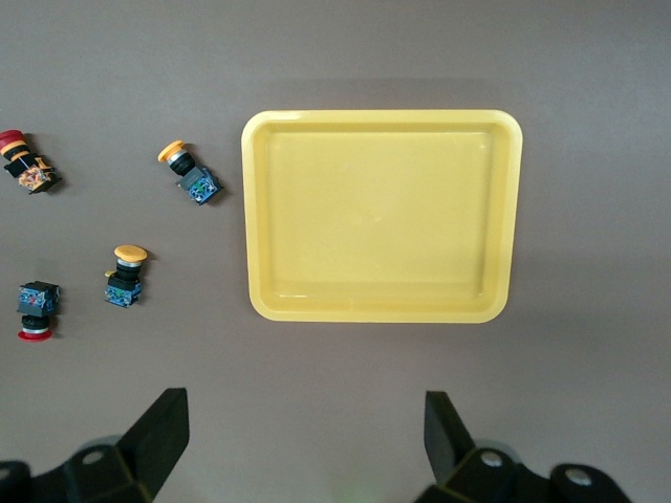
the depth at the surface at [299, 465]? Round it. Reply in plain English.
Answer: Maybe 62 cm.
Along the camera's depth axis, how much farther is the surface at [361, 387] than the surface at [430, 33]? Round it. Reply in plain English.
Answer: Close to 11 cm.
how far the surface at [361, 387] from the surface at [299, 465]
Round it. Reply in plain English.
Answer: It comes to 17 cm.
Looking at this photo, what's the depth of the surface at [107, 184]? Round it. Reply in plain English.
Answer: The depth is 53 cm.
From the camera, how far is the surface at [219, 135]? Round it. Reply in plain English.
Answer: Estimated at 51 cm.
Check whether the distance from the camera to the surface at [242, 285] is below 30 cm. Answer yes or no.
Answer: No
